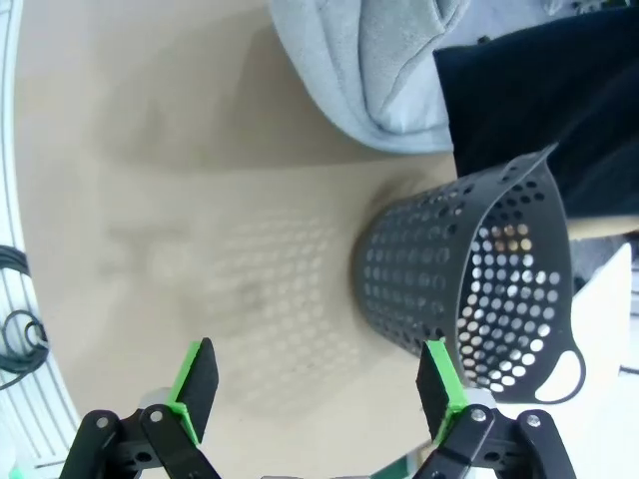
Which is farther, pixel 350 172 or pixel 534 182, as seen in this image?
pixel 350 172

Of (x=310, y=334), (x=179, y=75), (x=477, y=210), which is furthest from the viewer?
(x=310, y=334)

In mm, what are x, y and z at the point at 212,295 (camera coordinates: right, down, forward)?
(-115, 51, 372)

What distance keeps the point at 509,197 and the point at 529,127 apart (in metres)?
0.139

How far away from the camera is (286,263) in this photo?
411 millimetres

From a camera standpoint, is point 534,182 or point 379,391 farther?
point 379,391

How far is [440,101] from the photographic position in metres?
0.516

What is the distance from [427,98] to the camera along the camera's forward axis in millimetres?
495

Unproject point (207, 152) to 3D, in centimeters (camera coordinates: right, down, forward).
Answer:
(-12.1, -10.3, 36.5)

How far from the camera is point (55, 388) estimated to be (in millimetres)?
394

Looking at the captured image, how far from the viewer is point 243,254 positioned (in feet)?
1.272

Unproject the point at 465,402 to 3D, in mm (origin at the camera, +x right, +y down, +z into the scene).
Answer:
(41, 44, 90)

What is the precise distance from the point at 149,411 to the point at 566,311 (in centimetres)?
44.8

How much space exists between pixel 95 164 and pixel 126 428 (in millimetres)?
316

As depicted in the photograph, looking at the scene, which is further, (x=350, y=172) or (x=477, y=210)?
(x=350, y=172)

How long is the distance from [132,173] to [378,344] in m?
0.372

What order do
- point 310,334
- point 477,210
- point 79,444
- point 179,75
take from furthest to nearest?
point 310,334 > point 179,75 > point 477,210 > point 79,444

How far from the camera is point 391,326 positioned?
1.289ft

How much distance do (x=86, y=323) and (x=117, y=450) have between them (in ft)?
0.975

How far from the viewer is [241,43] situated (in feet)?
1.232

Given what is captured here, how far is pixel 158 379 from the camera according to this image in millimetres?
344

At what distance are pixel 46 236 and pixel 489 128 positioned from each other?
59.9 centimetres

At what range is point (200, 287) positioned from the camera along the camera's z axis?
0.366 m
